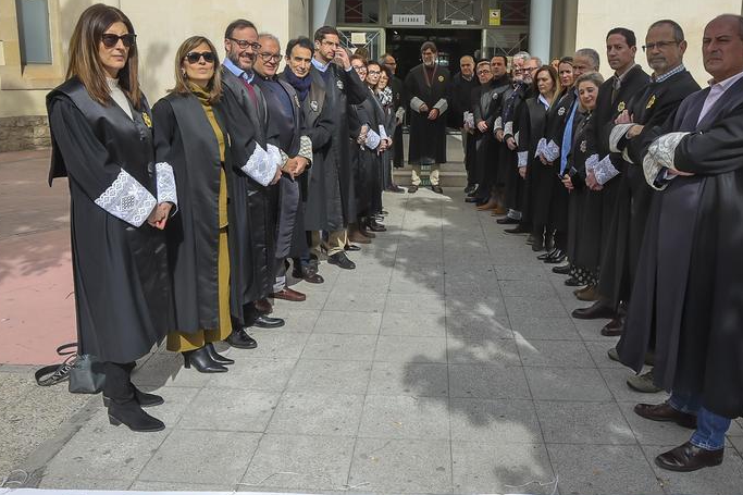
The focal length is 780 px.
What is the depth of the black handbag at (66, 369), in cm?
414.5
